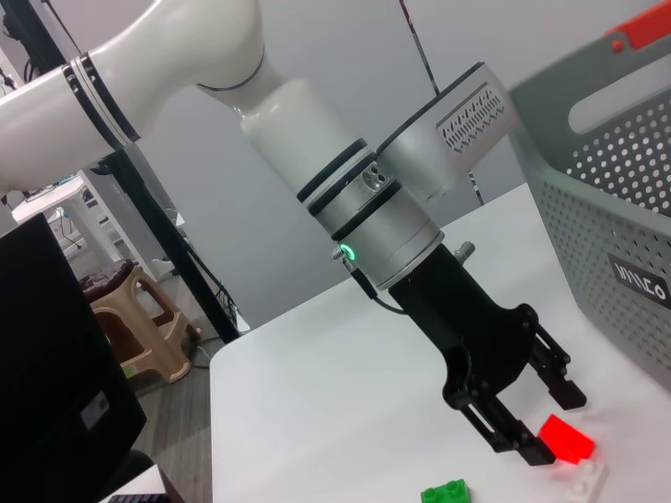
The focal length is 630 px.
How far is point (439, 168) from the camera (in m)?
0.373
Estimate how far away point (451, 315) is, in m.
0.394
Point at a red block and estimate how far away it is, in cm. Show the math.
Pixel: (564, 440)
Opposite edges: (556, 455), (574, 428)
Size in the image = sqrt((574 - 556)^2 + (455 - 428)^2) = 32 px
Physical size ≈ 2.1 cm
Depth = focal length * physical size / size in the image = 630 * 2.1 / 32 = 41.3 cm
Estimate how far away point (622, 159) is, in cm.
54.1
